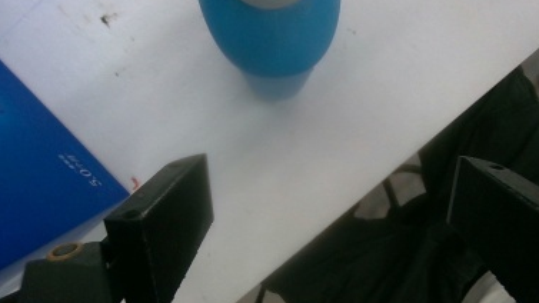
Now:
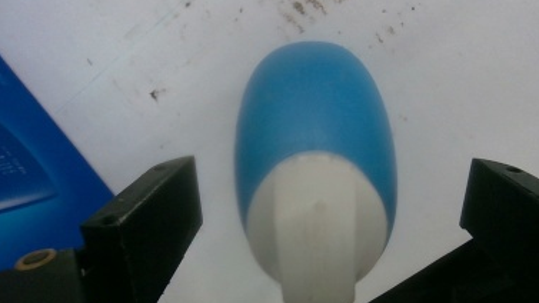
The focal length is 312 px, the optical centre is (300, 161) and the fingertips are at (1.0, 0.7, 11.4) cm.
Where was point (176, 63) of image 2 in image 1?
out of view
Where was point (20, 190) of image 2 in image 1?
out of view
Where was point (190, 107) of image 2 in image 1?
[144, 31]
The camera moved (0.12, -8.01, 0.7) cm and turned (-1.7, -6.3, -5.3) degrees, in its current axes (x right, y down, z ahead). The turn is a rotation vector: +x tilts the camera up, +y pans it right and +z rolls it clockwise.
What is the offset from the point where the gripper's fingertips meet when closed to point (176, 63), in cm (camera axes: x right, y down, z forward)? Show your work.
Match in image 1: out of view, so can't triangulate
Estimated depth ~ 24.8 cm
Right of the camera = (x - centre x) * depth / focal length = (176 - 300) * 24.8 / 312 = -9.9 cm
Down from the camera = (y - centre y) * depth / focal length = (63 - 161) * 24.8 / 312 = -7.8 cm
From the fingertips = (right, down, depth) - fingertips = (-9.9, -7.8, 24.8) - (1.0, 0.7, 11.4) = (-10.9, -8.5, 13.4) cm
Is that point where the fingertips would close? no
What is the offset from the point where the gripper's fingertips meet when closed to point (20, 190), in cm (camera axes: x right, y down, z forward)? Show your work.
Match in image 1: out of view, so can't triangulate
Estimated depth ~ 20.0 cm
Right of the camera ~ -18.2 cm
Down from the camera ~ 1.9 cm
From the fingertips = (right, down, depth) - fingertips = (-18.2, 1.9, 20.0) - (1.0, 0.7, 11.4) = (-19.2, 1.2, 8.6) cm
Is that point where the fingertips would close? no
